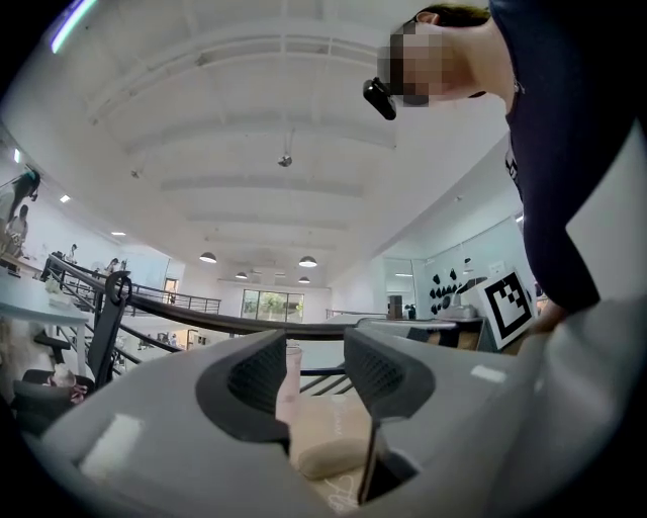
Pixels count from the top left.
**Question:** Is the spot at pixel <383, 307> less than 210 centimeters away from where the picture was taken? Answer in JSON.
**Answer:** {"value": false}

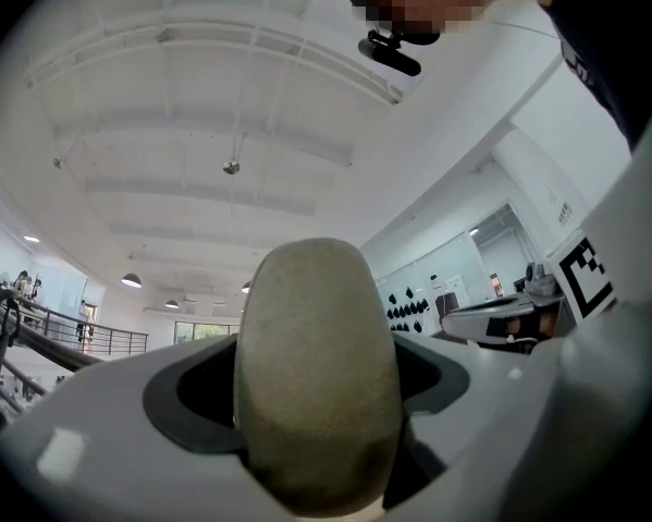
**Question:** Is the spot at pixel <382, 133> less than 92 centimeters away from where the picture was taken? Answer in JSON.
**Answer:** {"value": false}

